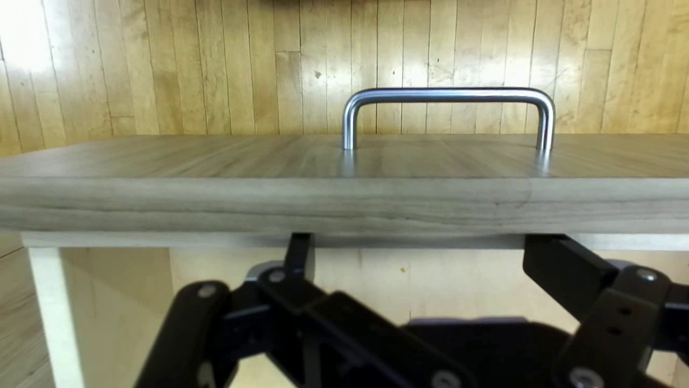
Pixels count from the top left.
Question: What's the distance to the drawer at column 344, row 202 from the camera position? Roughly is fine.
Answer: 0.14 meters

Question: How much distance lies between the drawer at column 344, row 202 and the point at column 247, row 327, point to point? Roughly is fine.
Answer: 0.05 meters

Question: How far away does the point at column 196, row 320 sit from the point where this was shot? Roughly is fine.
Answer: 0.09 meters

